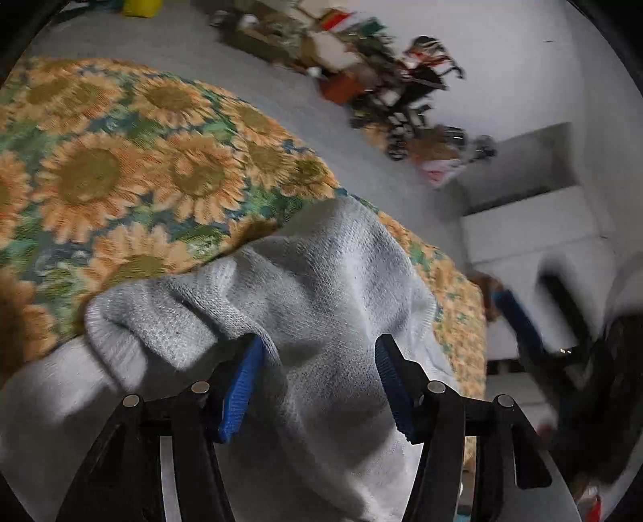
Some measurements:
Operator: Camera distance of point x=487, y=247?
[a] 2.90 m
[b] 4.09 m
[c] 5.78 m
Robot: [a] 2.90 m
Operator: What's the camera's distance to point x=168, y=261?
[a] 0.14 m
[b] 0.05 m
[c] 0.07 m
[d] 0.10 m
Robot: [a] 0.14 m
Operator: Can you tell how far point x=357, y=161 is from the camera?
[a] 0.75 m
[b] 0.51 m
[c] 1.65 m
[d] 1.12 m
Robot: [c] 1.65 m
Operator: Of point x=472, y=262 and point x=220, y=141, which one is farther from the camera?
[a] point x=472, y=262
[b] point x=220, y=141
Robot: [a] point x=472, y=262
Operator: Tell me which of point x=138, y=206 and point x=480, y=222 sits nearer to the lens.
[a] point x=480, y=222
[b] point x=138, y=206
Robot: [b] point x=138, y=206
